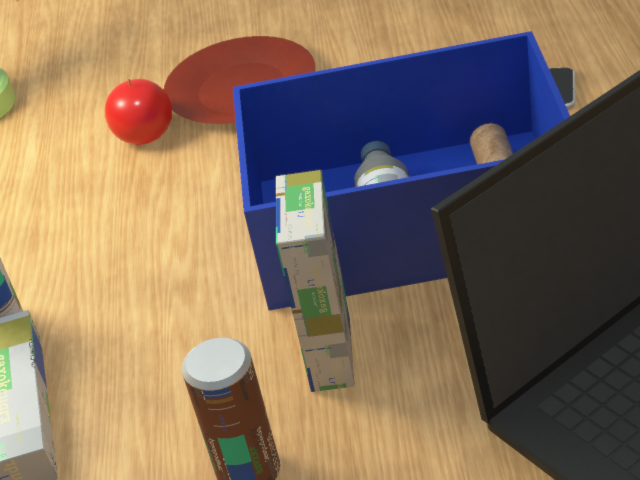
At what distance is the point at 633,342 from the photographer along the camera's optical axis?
104.4 centimetres

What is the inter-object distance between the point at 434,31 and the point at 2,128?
52.2 cm

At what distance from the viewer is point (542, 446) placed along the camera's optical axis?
977mm

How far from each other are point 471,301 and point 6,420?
40.6 centimetres

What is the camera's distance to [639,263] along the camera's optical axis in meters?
1.057

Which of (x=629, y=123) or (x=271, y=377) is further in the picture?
(x=271, y=377)

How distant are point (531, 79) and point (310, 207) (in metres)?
0.363

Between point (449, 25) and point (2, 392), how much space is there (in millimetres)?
708

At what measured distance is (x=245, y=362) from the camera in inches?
36.48

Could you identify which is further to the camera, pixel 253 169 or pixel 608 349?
pixel 253 169

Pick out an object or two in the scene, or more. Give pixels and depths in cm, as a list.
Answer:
- box (314,280): 99.0 cm

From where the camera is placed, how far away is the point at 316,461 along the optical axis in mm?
1016

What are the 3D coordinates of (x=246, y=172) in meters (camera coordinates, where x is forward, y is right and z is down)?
(1.126, -0.066, -0.061)

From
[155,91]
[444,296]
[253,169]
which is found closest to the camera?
[444,296]

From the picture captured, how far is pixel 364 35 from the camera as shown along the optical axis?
1.499 meters

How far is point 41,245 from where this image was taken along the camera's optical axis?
1.287 m

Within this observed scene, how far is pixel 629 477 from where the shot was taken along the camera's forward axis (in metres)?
0.943

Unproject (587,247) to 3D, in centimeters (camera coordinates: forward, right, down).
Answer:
(100.8, 21.6, 0.6)
